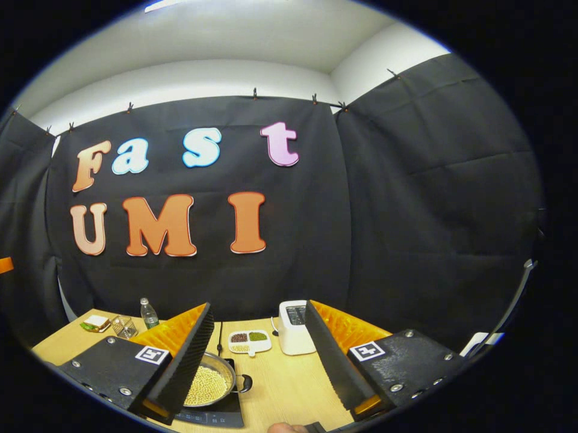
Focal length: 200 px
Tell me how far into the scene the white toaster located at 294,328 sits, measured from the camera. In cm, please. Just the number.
49.4
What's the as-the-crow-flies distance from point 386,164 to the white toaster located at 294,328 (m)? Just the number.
0.923
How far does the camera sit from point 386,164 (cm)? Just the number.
88.6
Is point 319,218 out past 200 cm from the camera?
nope
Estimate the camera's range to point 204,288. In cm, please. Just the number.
83.7
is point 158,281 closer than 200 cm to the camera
yep
